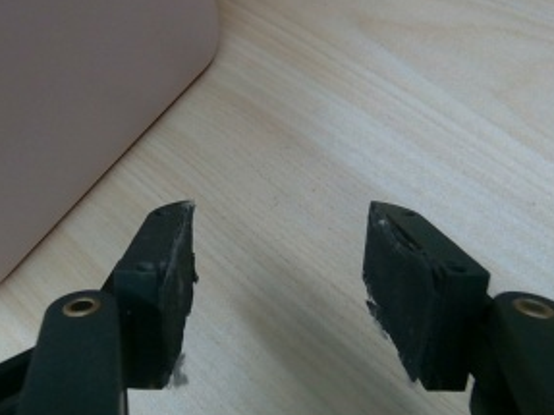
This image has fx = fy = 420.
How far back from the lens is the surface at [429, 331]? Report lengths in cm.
Roughly 7.6 cm.
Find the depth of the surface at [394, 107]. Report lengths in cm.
Roughly 15.2 cm.
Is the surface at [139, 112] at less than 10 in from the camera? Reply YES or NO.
YES.
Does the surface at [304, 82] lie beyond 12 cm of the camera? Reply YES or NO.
YES.
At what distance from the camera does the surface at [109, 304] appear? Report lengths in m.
Roughly 0.067 m.
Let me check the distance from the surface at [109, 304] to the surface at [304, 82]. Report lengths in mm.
Roughly 118 mm.
